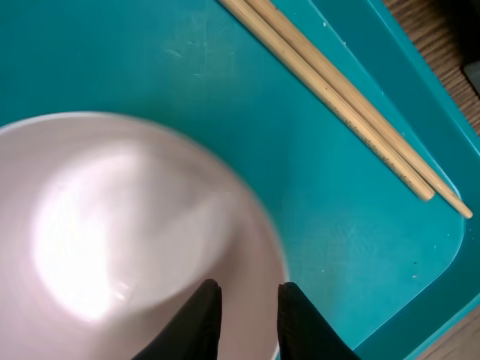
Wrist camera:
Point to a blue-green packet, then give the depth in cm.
This photo doesn't show any blue-green packet.

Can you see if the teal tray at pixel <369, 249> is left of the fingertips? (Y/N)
N.

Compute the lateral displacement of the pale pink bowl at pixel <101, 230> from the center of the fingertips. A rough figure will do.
Left 6 cm.

